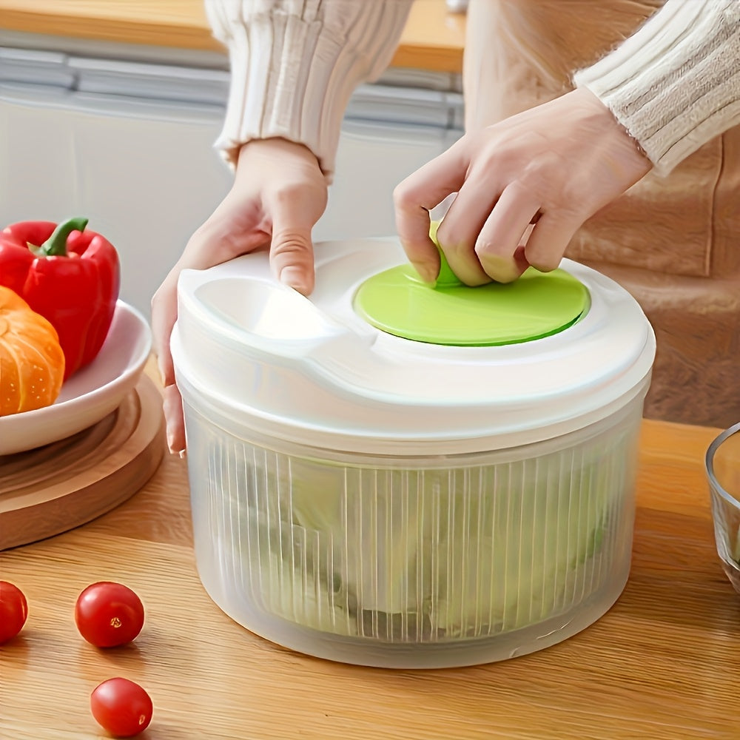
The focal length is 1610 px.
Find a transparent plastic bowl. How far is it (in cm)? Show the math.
Location: (410, 541)
Edges: (195, 537), (628, 545)
Size in pixels = √((628 - 195)² + (545 - 537)²) = 433 px
Real size ≈ 20.3 cm
Distance = focal length · real size / size in pixels = 1610 · 20.3 / 433 = 75.5 cm
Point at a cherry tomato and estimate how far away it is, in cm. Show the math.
Location: (109, 614)
Edges: (75, 606), (143, 622)
Size in pixels = √((143 - 75)² + (622 - 606)²) = 70 px
Real size ≈ 3.3 cm
Distance = focal length · real size / size in pixels = 1610 · 3.3 / 70 = 75.9 cm
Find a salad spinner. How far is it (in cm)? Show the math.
Location: (412, 453)
Edges: (186, 423), (634, 482)
Size in pixels = √((634 - 186)² + (482 - 423)²) = 452 px
Real size ≈ 21.1 cm
Distance = focal length · real size / size in pixels = 1610 · 21.1 / 452 = 75.2 cm
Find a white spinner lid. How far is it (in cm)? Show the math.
Location: (387, 371)
Edges: (172, 342), (642, 382)
Size in pixels = √((642 - 172)² + (382 - 342)²) = 472 px
Real size ≈ 21.6 cm
Distance = focal length · real size / size in pixels = 1610 · 21.6 / 472 = 73.7 cm
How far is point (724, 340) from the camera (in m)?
1.10
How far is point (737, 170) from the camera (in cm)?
104.6
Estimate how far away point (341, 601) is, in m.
0.75
